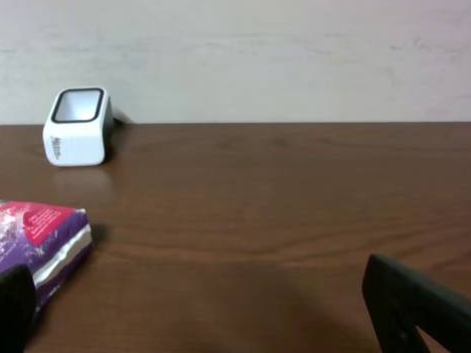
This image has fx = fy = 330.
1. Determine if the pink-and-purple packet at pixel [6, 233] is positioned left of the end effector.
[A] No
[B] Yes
[B] Yes
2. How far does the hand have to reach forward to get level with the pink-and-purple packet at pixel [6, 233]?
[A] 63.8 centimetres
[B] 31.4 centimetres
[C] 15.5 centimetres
[C] 15.5 centimetres
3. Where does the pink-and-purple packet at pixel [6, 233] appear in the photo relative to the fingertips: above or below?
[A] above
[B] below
[A] above
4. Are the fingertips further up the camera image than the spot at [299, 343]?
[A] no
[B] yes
[B] yes
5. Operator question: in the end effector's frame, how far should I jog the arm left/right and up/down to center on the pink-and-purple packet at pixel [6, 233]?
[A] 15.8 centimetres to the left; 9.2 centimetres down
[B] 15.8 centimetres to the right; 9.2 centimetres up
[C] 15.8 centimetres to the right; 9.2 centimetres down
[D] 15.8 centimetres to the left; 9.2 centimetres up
[A] 15.8 centimetres to the left; 9.2 centimetres down
